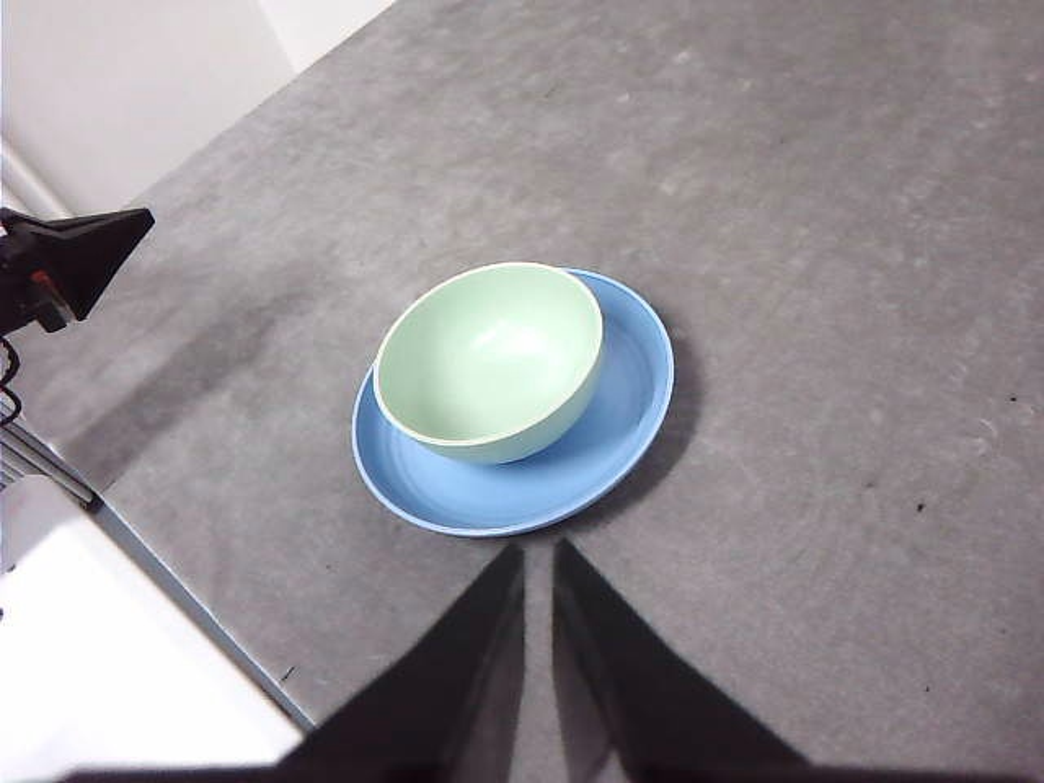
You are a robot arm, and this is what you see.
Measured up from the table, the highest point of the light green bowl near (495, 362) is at 6 centimeters.
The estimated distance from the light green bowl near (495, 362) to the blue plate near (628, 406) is 9 centimeters.
